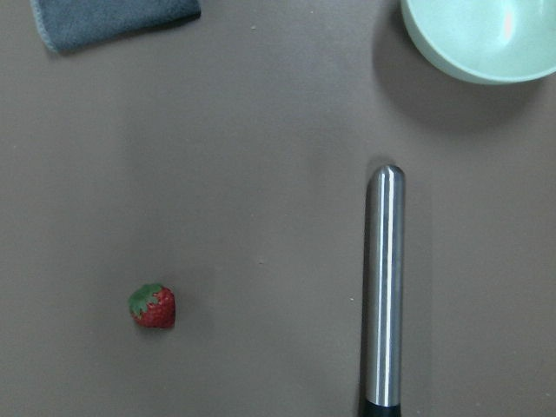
Input: Depth estimate for point x=164, y=360, please.
Output: 31.4 centimeters
Input: Could you estimate how far point x=221, y=176 is from the camera?
Output: 31.2 centimeters
Input: Has point x=272, y=312 got more than 70 centimeters of space between it and the camera? Write 1 for yes and 0 for no.
Output: 0
Input: What's the camera depth reading for point x=245, y=103?
Output: 31.1 centimeters
Input: Give an estimate of the distance between point x=220, y=347 and point x=272, y=312.
Output: 4.9 centimeters
Input: Under 70 centimeters from the camera, point x=340, y=394? Write 1 for yes and 0 for no.
Output: 1
Input: Tell me if point x=220, y=347 is beyond 10 centimeters from the camera. Write 1 for yes and 0 for no.
Output: 1
